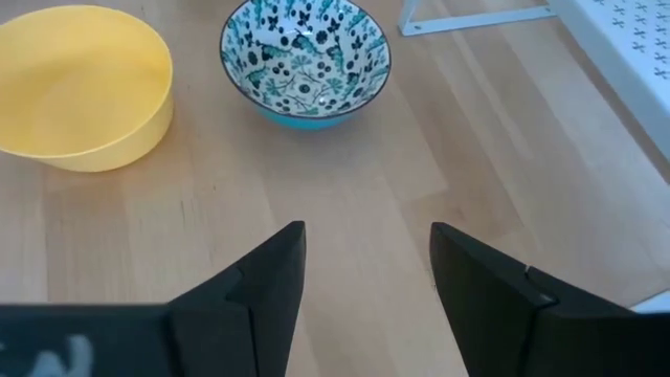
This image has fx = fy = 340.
Q: in the gripper frame, how should the end effector translate to align with the blue-green bowl @ (305, 59)? -> Left: 3.6 cm, up: 5.8 cm
Shift the hand to face the yellow bowl @ (83, 84): how much over and up or down? -> Left: 21.1 cm, up: 4.0 cm
What forward distance along the gripper's axis separates the fingertips from the yellow bowl @ (83, 84)? -> 18.5 cm
The blue-green bowl @ (305, 59) — how far ahead of the fingertips along the approach axis? -> 21.4 cm
